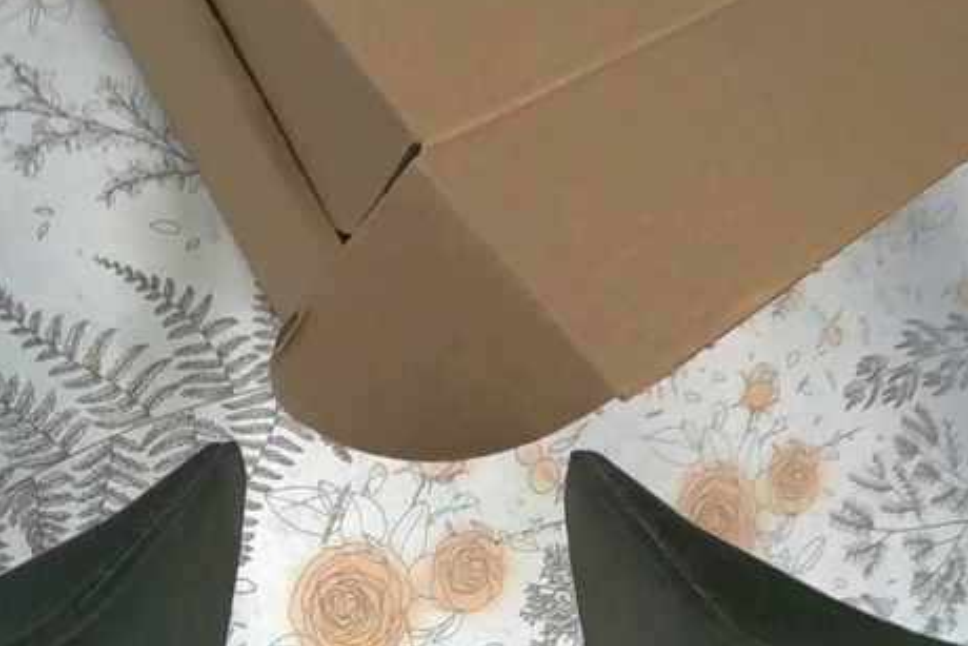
The cardboard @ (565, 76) sits 73 millimeters from the gripper's fingertips.
